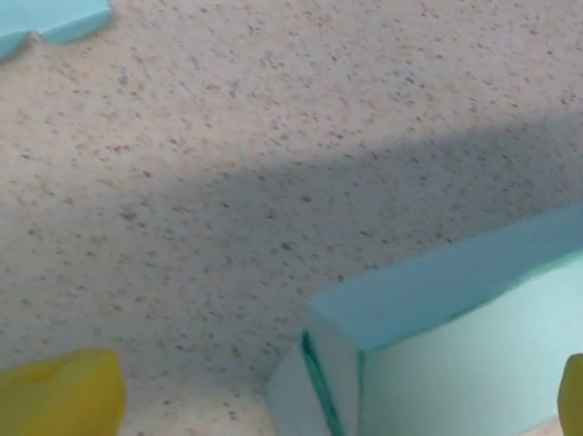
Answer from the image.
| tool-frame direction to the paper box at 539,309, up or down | down |
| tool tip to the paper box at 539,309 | 8 centimeters |
